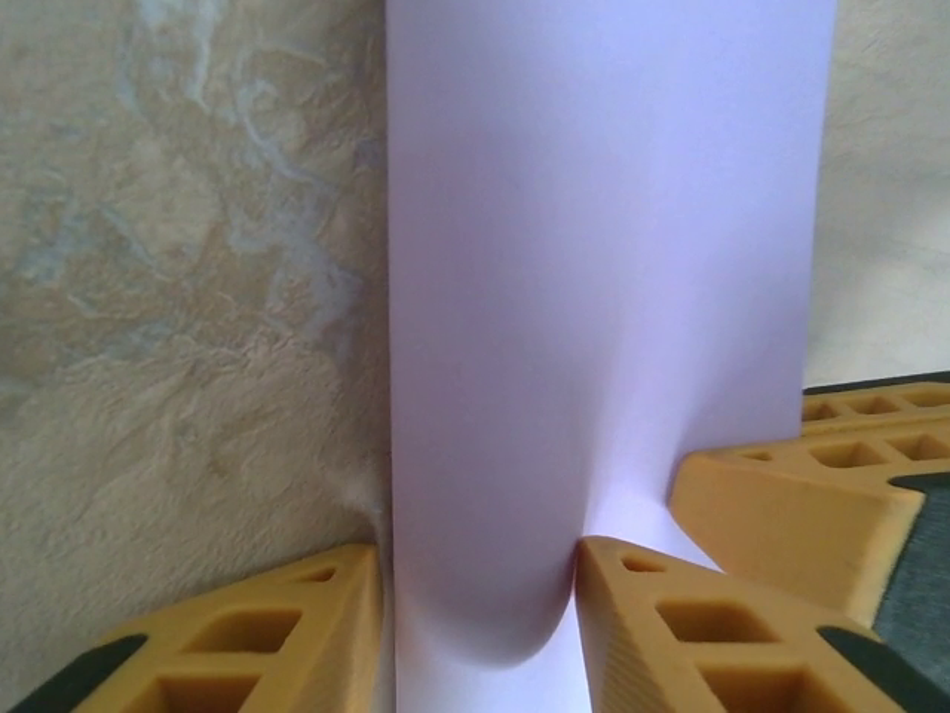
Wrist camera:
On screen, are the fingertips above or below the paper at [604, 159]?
below
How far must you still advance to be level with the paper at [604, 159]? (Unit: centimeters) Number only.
1.6
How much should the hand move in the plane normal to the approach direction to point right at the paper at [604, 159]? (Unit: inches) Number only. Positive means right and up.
+0.7, +2.4
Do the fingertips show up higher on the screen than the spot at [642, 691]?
yes
